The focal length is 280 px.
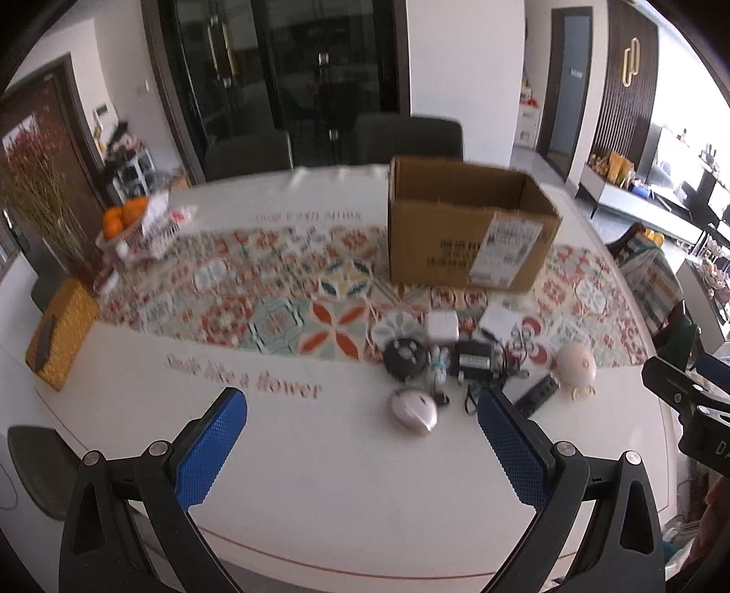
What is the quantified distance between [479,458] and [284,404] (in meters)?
0.246

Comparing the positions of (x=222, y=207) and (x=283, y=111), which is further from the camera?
(x=283, y=111)

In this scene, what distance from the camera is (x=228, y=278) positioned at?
0.481 metres

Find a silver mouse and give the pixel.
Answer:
(412, 409)

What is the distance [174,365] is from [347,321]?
0.293m

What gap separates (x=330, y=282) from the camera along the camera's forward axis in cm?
45.2

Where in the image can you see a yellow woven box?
[62,335]

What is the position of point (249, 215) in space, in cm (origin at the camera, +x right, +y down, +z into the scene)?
(-27.1, -22.8, 61.4)

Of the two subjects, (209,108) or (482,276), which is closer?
(482,276)

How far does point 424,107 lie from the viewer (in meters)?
1.168

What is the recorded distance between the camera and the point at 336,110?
4.365ft

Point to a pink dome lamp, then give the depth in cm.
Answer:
(576, 367), 28.8 cm

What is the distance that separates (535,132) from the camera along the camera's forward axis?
2.562m

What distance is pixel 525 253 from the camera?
1.086ft

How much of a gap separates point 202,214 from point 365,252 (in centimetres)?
50.6

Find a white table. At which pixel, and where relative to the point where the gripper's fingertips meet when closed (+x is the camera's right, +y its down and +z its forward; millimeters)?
[320,479], offset (-47, 156, 141)

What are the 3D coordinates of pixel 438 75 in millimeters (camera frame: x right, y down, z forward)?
(383, -1184, 1003)

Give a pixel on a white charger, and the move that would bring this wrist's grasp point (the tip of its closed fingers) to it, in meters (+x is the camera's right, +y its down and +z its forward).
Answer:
(441,326), offset (0.103, -0.013, 0.220)

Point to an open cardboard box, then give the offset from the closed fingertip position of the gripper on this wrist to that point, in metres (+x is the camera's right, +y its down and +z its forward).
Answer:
(470,233), offset (0.137, -0.132, 0.196)

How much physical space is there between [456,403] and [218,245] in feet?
1.832

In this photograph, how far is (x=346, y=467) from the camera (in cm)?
27.9

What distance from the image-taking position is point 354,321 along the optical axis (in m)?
0.401
